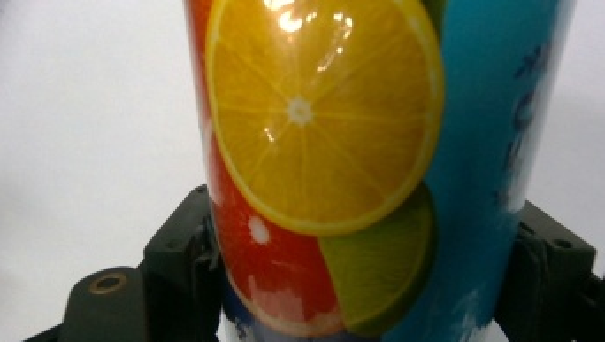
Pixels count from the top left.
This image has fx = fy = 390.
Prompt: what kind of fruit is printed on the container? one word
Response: Citrus

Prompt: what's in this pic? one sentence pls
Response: A shiny cylindrical container printed with citrus slices sits between two black gripper fingers against a plain whitish background.

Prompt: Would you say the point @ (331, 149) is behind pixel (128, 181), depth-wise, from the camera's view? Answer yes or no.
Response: No.

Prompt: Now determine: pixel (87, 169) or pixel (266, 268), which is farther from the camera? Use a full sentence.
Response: Seen from the camera, of pixel (87, 169) and pixel (266, 268) the further one is pixel (87, 169).

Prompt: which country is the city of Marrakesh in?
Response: Morocco

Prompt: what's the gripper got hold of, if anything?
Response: a can-like container

